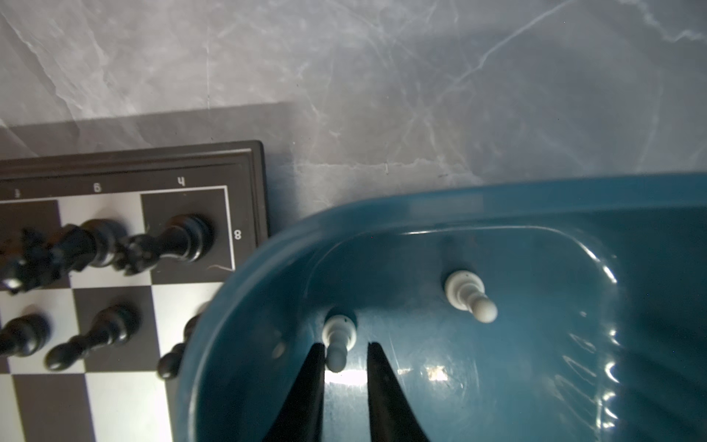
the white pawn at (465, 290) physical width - 1.4 cm
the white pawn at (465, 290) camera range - 10.3 cm
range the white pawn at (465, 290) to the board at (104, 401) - 16.3 cm
